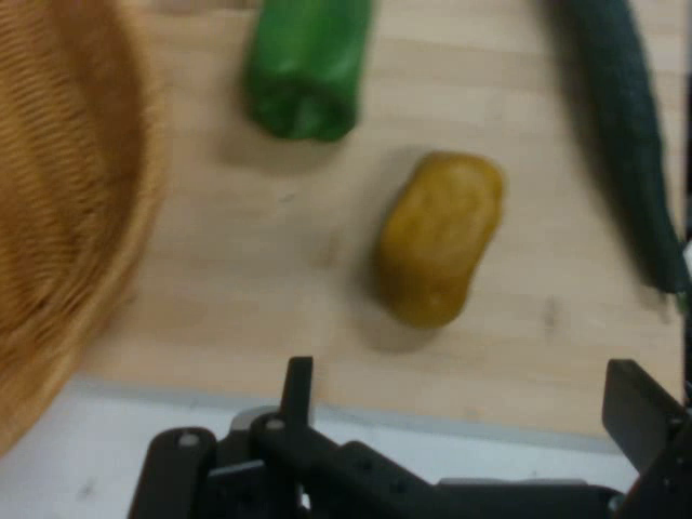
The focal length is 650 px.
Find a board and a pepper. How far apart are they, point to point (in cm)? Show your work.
Board: pixel (269, 271), depth ≈ 35.5 cm
Pepper: pixel (304, 67), depth ≈ 31.0 cm
Offset in the image plane ≈ 10.0 cm
Depth offset = 35.5 - 31.0 = 4.5 cm
Total distance = sqrt(offset in the image plane^2 + depth offset^2) = sqrt(10.0^2 + 4.5^2) = 11.0 cm
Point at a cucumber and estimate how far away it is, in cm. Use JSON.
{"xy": [628, 120], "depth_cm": 36.1}
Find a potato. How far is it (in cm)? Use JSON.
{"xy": [440, 239], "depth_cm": 32.0}
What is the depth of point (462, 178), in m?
0.329
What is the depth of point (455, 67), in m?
0.387
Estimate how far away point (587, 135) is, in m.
0.381
